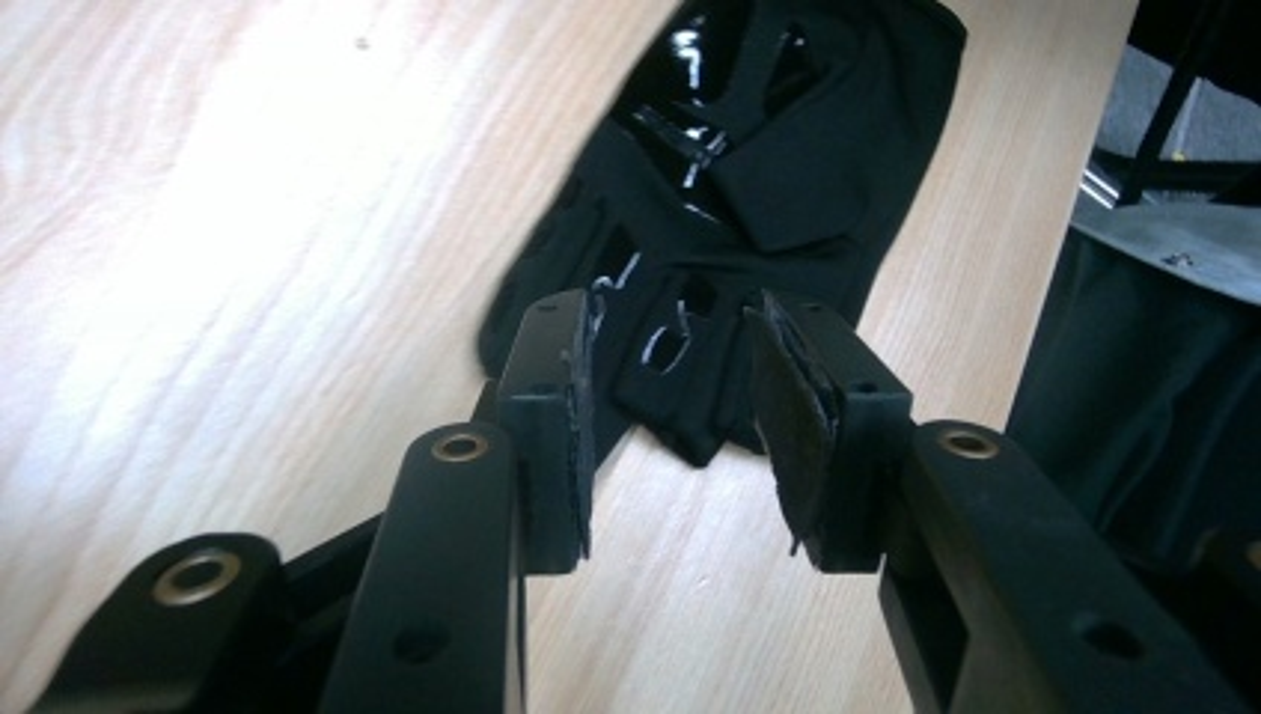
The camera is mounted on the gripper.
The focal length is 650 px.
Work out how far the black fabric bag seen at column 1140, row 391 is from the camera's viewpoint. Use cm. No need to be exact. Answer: 24
